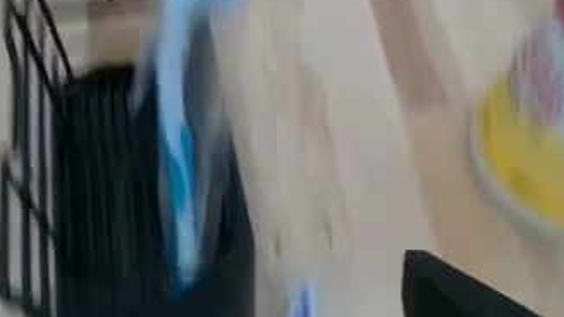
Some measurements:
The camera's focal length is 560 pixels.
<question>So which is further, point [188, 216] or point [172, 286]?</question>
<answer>point [172, 286]</answer>
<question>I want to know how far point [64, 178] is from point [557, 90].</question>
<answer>8.9 inches</answer>
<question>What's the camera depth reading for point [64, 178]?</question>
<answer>10.6 inches</answer>
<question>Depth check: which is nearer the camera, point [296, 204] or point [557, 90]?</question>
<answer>point [557, 90]</answer>
